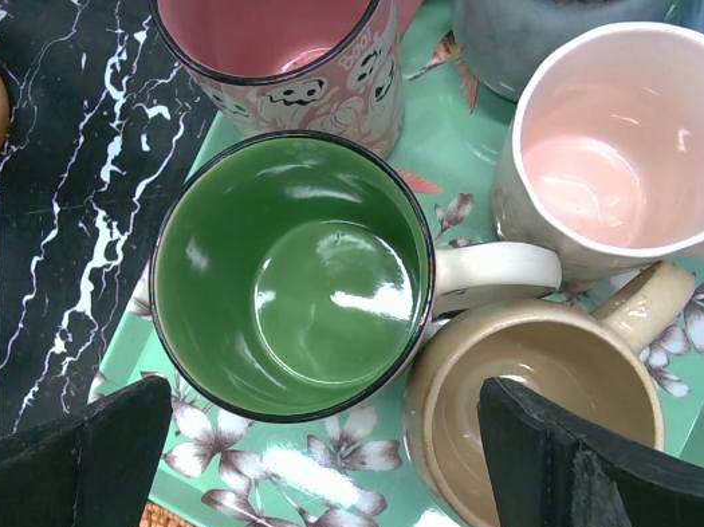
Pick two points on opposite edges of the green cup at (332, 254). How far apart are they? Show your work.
True span ≈ 9.4 cm
Opposite edges: (264, 135), (399, 370)
Apparent span = √((399 - 264)² + (370 - 135)²) = 271 px
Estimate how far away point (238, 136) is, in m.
0.30
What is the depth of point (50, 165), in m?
0.32
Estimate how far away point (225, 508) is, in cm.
29.0
